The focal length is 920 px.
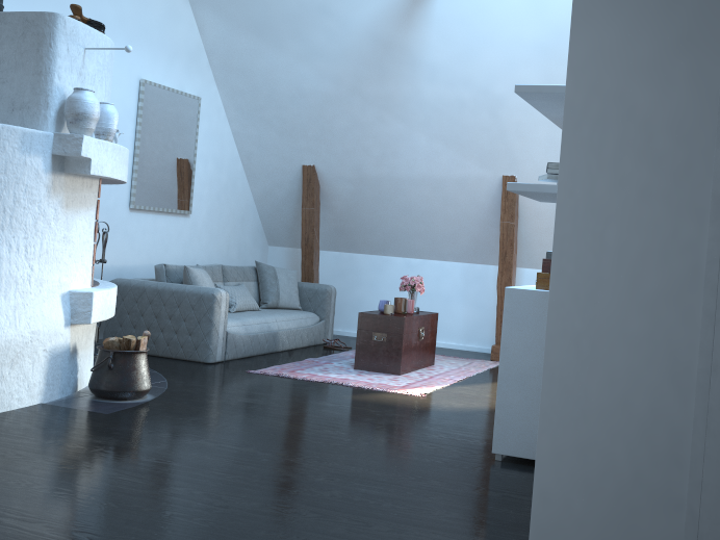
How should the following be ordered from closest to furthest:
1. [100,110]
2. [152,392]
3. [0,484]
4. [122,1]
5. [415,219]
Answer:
[0,484] < [100,110] < [152,392] < [122,1] < [415,219]

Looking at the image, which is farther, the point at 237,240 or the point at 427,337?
the point at 237,240

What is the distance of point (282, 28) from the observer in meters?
8.90

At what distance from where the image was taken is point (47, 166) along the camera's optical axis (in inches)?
218

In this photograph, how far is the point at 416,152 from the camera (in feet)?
30.6

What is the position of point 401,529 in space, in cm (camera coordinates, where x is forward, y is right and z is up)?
(362, 16, -101)

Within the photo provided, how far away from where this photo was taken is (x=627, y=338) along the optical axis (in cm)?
245

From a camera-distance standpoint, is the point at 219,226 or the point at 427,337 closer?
the point at 427,337

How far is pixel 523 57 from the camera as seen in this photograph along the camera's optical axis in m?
8.17

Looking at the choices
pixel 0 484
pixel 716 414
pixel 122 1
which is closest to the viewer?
pixel 716 414

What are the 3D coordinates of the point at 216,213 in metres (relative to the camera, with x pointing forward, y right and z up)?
(9.91, -1.52, 0.60)

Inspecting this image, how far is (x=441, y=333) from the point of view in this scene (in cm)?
1019

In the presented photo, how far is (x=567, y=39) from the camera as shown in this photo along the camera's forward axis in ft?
25.9

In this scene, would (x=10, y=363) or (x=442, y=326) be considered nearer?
(x=10, y=363)

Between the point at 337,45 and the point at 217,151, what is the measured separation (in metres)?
1.87

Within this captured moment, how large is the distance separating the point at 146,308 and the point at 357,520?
14.9ft

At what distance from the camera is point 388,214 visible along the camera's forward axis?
1001cm

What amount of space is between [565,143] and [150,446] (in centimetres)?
282

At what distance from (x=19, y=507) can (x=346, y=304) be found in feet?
23.5

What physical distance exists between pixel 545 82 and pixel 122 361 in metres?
4.58

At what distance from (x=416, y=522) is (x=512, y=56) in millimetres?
5485

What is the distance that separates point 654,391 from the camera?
2341 mm

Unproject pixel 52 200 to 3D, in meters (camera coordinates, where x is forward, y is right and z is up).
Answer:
(5.60, -1.83, 0.42)
